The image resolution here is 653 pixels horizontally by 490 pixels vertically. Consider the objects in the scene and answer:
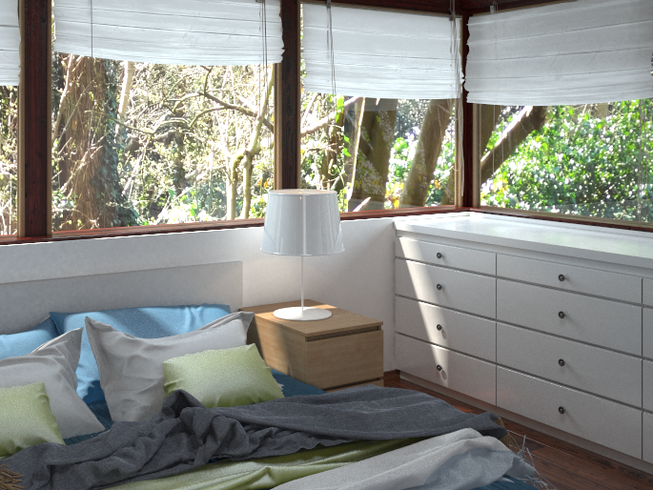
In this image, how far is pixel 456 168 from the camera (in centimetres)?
518

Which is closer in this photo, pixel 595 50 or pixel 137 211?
pixel 137 211

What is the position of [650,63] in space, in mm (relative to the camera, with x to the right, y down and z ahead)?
(1558, -876, 4032)

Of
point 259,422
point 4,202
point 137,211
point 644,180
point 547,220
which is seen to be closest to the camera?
point 259,422

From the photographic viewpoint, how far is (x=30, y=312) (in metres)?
3.56

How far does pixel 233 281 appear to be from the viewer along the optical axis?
163 inches

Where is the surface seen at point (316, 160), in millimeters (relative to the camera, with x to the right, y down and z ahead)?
(-52, -463, 4558)

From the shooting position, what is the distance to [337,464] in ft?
8.87

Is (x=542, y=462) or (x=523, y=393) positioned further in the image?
(x=523, y=393)

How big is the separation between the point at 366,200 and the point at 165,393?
196 centimetres

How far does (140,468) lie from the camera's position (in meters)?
2.52

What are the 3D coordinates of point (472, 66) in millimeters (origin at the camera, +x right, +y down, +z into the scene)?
(879, -1074, 4974)

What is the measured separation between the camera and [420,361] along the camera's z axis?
466cm

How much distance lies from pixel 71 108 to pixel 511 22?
8.32 ft

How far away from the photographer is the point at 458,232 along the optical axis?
4.34 meters

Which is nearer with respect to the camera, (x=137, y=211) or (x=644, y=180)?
(x=137, y=211)

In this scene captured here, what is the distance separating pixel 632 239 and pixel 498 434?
1506 mm

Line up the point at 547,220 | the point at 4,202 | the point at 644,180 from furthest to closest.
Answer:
1. the point at 547,220
2. the point at 644,180
3. the point at 4,202

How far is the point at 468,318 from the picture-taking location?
171 inches

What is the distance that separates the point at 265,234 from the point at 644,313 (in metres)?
1.65

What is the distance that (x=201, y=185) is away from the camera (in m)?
4.17

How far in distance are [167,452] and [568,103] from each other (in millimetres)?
2896

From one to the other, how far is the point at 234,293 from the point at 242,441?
61.0 inches
